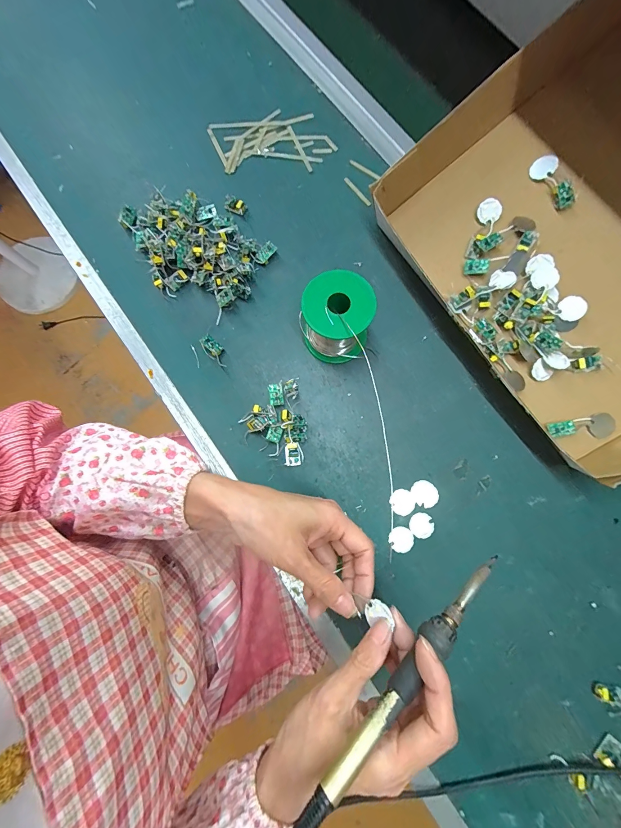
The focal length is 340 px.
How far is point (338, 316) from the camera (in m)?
0.314
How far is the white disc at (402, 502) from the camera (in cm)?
34.7
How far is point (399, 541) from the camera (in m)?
0.339
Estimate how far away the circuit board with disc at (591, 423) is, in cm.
34.7
